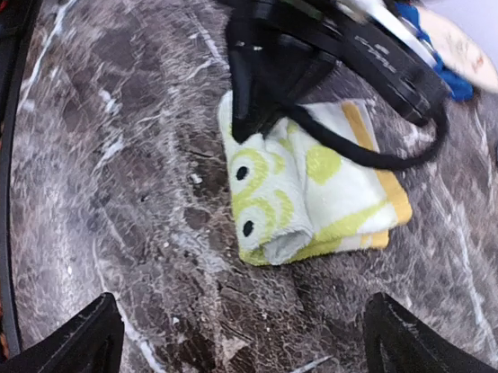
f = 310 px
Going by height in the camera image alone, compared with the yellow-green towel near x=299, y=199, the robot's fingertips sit lower.
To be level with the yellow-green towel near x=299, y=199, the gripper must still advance 7.5 cm.
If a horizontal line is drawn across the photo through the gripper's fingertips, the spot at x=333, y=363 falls below it.
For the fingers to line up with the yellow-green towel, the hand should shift 3.0 cm to the right.
